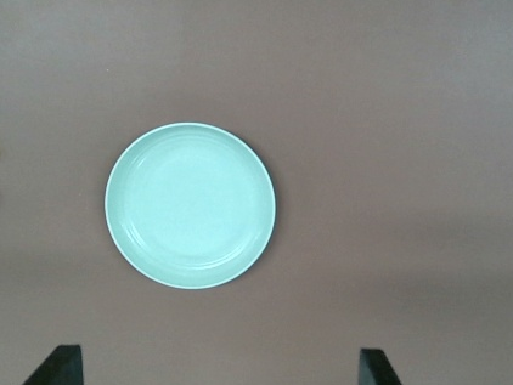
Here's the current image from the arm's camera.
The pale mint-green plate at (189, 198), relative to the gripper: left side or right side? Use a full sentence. The lateral correction needed for the pale mint-green plate is to the left.
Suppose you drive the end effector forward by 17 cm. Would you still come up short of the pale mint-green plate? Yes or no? yes
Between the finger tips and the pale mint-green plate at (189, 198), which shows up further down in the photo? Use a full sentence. The finger tips are further down in the photo.
